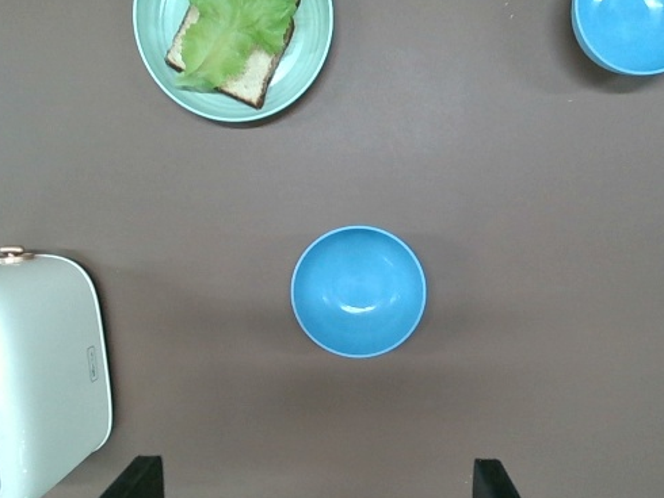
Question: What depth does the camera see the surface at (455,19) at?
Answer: It's roughly 53.8 cm from the lens.

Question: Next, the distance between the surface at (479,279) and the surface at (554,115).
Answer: The distance is about 18.7 cm.

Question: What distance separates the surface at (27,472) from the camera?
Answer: Approximately 45.5 cm.

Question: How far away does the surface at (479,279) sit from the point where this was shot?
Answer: The camera is 56.2 cm from the surface at (479,279).

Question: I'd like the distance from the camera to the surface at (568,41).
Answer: The depth is 53.1 cm.

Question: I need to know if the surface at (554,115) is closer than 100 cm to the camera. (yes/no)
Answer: yes

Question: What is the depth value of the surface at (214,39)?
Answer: Somewhere near 52.0 cm.

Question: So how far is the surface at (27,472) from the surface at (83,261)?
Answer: Looks like 22.7 cm.

